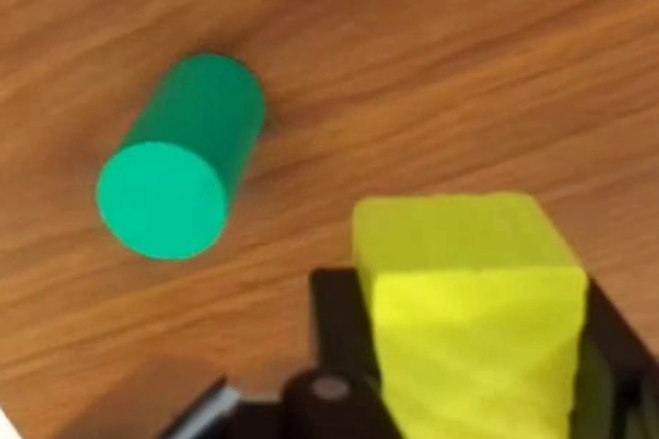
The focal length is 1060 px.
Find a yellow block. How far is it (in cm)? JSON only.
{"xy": [472, 358], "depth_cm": 15.0}
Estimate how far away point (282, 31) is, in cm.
27.7
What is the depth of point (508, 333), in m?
0.149
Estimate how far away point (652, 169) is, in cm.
27.8
